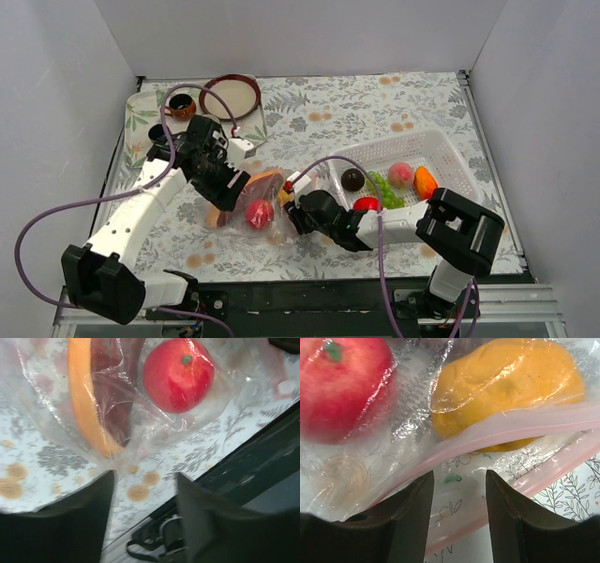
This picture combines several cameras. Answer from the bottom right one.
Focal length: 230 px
Whats the length of the orange fruit at 508,385
Measure in millimeters. Leave out the unit.
90
What's the camera's distance to the orange fruit at 508,385? Measure in millimeters. Leave out the unit.
130
